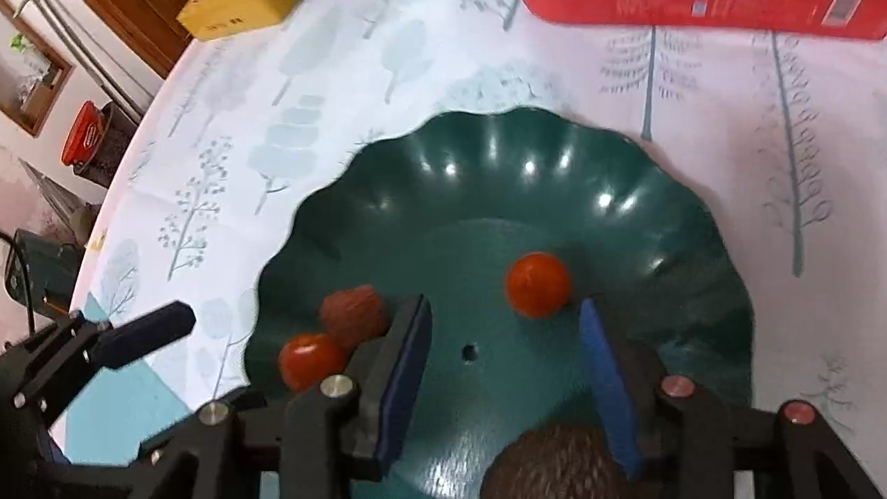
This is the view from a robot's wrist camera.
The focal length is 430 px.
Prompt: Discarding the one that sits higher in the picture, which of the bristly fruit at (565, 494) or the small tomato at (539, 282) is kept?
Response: the bristly fruit

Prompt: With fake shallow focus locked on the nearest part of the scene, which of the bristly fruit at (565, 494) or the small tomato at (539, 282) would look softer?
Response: the small tomato

